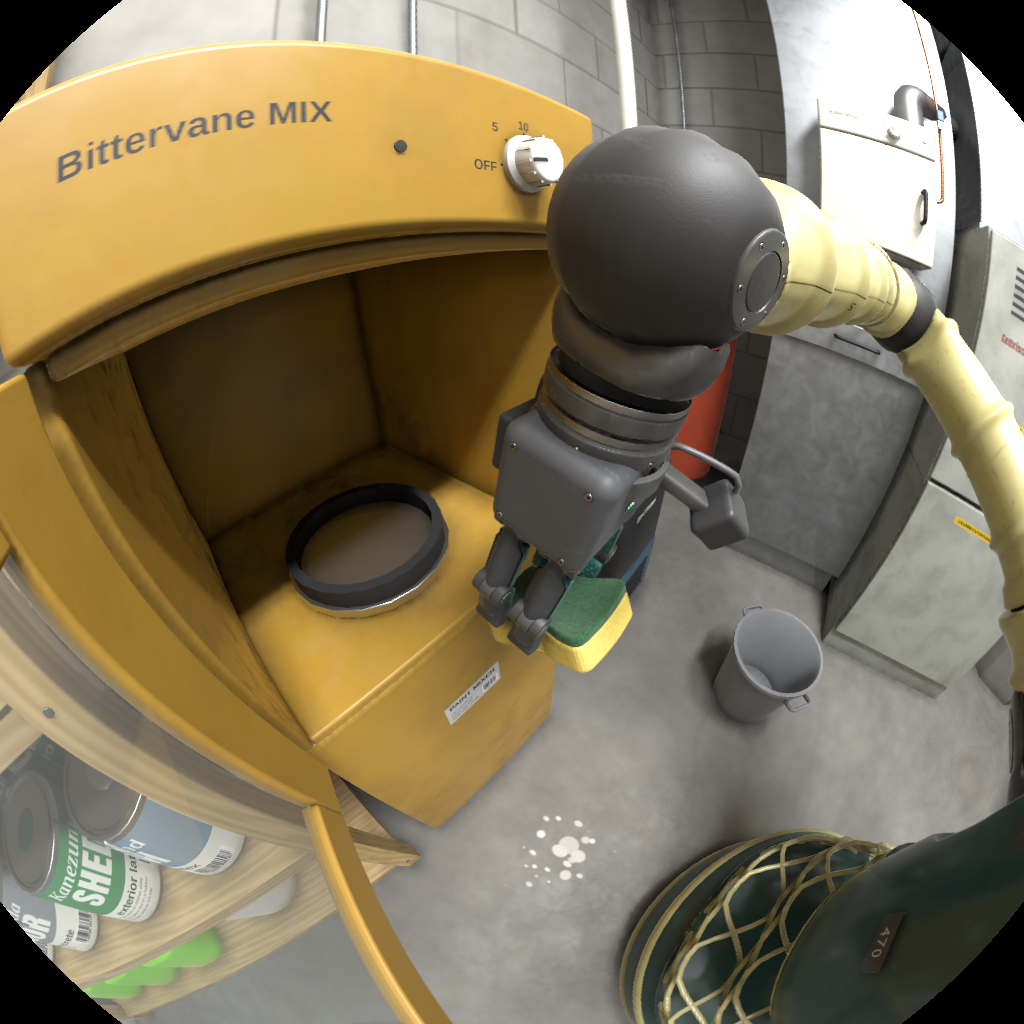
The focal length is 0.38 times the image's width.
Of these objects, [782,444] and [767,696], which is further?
[782,444]

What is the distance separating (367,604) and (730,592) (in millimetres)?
1167

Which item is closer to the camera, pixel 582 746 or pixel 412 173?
pixel 412 173

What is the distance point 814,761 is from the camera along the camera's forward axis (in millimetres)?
636

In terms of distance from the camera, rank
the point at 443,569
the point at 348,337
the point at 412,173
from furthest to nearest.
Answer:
1. the point at 348,337
2. the point at 443,569
3. the point at 412,173

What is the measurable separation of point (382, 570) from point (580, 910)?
792 mm

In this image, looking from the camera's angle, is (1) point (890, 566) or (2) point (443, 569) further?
(1) point (890, 566)

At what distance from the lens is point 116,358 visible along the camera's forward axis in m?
0.231

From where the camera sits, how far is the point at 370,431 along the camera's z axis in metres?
0.667

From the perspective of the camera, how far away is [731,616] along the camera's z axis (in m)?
1.052

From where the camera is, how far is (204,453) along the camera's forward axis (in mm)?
439

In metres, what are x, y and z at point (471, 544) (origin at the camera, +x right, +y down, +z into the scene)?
(-0.049, 0.039, 0.468)

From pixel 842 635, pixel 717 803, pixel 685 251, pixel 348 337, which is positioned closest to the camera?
pixel 685 251

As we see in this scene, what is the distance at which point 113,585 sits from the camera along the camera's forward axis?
0.097m

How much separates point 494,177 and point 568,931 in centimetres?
108.0

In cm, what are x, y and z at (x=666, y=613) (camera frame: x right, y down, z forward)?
(47.0, 30.9, 109.0)

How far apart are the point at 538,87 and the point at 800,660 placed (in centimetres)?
161.3

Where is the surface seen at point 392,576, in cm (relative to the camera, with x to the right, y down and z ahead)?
(-12.1, 6.5, 37.6)

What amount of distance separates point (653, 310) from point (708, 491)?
0.103m

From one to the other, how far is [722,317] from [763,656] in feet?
3.604

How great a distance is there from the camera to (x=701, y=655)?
0.959 metres

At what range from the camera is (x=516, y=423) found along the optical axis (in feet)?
0.510

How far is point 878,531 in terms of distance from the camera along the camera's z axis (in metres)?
0.771
